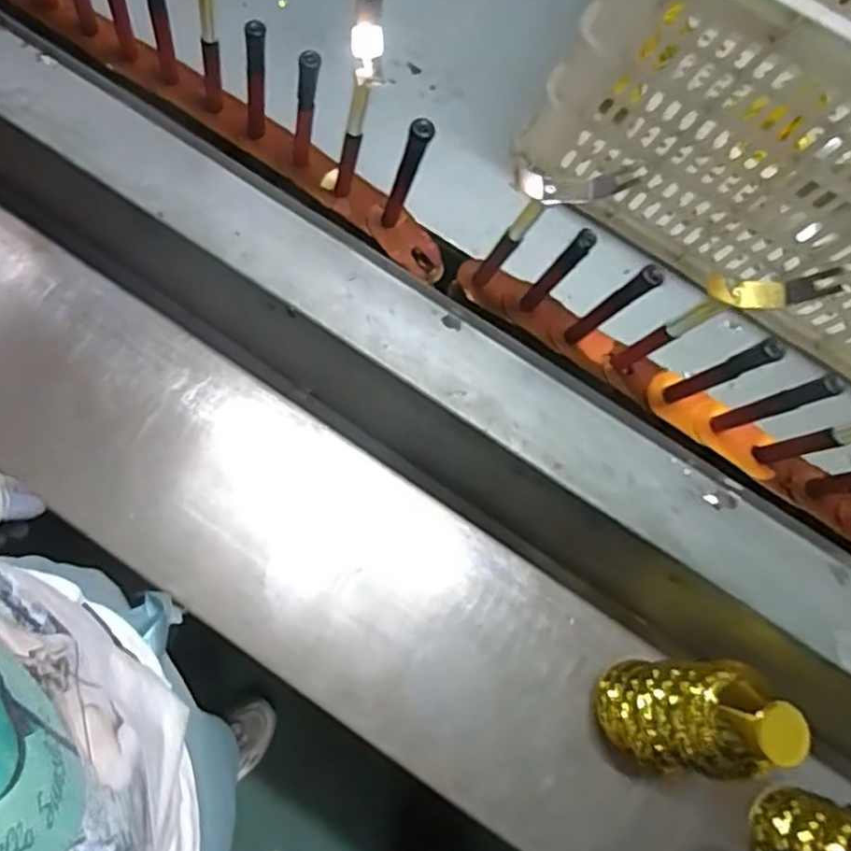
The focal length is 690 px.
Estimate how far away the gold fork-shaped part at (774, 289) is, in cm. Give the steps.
Edge pixels: (707, 297), (842, 287)
Real size ~ 9.6 cm
Size in the image = sqrt((842 - 707)**2 + (297 - 287)**2) = 135 px
Distance = focal length * real size / size in the image = 690 * 9.6 / 135 = 49.1 cm
